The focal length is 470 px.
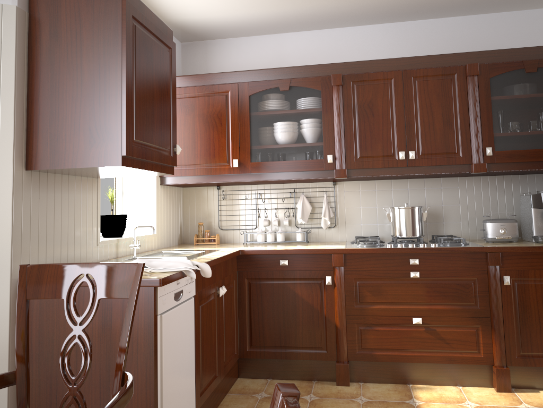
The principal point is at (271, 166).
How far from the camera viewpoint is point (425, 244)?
2842 millimetres

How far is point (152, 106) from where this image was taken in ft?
7.12

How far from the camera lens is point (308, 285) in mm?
2931

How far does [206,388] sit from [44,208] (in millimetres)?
1178

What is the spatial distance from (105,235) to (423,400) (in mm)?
2045

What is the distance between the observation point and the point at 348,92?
311 cm

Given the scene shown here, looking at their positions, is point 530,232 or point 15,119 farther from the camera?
point 530,232

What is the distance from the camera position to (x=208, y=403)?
2399 millimetres

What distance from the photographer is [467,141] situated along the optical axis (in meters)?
2.94

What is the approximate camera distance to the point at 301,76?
3.19 metres

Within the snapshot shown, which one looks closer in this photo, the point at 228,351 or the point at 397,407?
the point at 397,407

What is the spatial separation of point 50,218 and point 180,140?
1.30 m

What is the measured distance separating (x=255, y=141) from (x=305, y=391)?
62.4 inches

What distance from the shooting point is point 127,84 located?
1931 millimetres

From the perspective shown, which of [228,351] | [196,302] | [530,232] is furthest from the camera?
[530,232]

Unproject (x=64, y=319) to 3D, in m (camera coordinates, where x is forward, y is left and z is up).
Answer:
(1.86, 0.82, -0.61)

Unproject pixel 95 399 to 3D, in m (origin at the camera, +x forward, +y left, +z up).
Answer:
(1.81, 0.68, -0.90)

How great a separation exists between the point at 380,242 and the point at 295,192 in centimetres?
74

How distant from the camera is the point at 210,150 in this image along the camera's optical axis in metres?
3.25

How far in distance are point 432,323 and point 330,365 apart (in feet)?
2.20

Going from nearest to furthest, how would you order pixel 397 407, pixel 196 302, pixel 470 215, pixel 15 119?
pixel 15 119, pixel 196 302, pixel 397 407, pixel 470 215

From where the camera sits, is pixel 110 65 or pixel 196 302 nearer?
pixel 110 65

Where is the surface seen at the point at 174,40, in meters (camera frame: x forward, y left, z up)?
(3.72, 0.77, 1.00)
